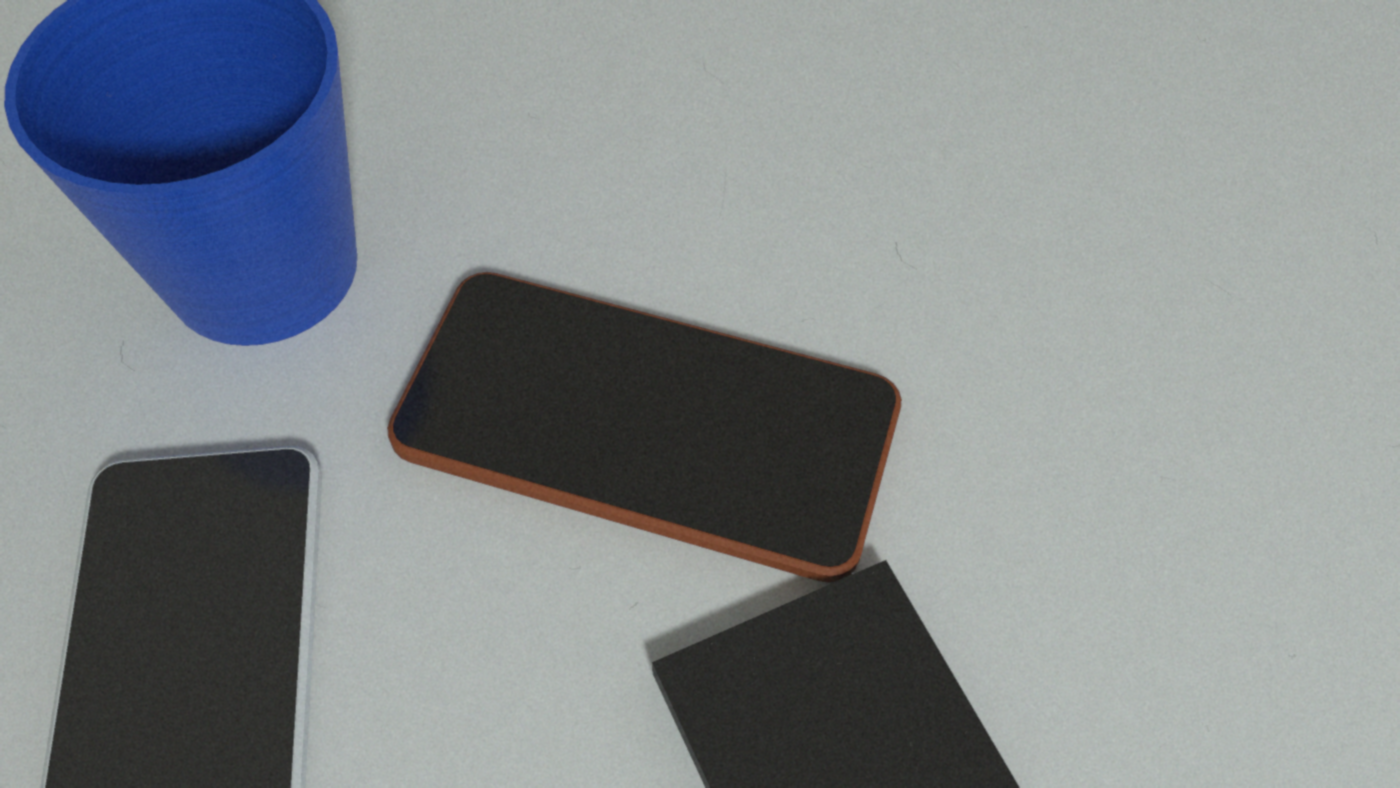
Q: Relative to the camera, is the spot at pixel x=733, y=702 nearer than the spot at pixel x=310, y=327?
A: yep
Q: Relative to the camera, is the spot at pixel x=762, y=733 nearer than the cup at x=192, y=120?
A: yep
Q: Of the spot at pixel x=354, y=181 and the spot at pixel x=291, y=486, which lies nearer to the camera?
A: the spot at pixel x=291, y=486
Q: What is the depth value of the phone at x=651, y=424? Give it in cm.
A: approx. 40.5 centimetres
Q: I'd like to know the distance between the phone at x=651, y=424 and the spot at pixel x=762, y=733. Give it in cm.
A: approx. 10.2 centimetres
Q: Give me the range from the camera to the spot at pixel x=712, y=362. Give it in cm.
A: approx. 41.8 centimetres
